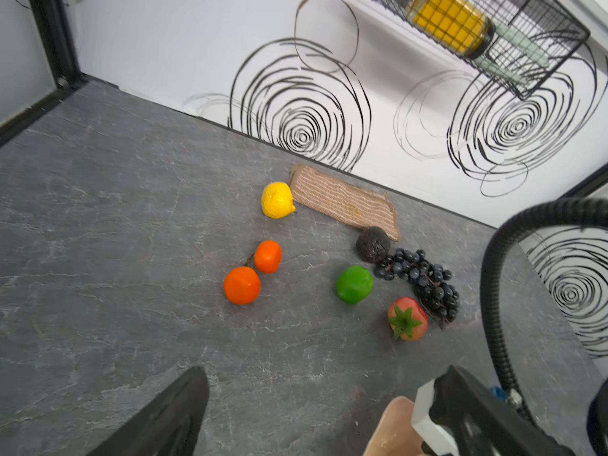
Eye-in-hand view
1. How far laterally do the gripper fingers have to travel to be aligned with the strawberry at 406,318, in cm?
11.8 to the right
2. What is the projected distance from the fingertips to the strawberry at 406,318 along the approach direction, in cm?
21.4
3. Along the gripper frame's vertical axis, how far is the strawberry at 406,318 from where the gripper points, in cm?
18.0 down
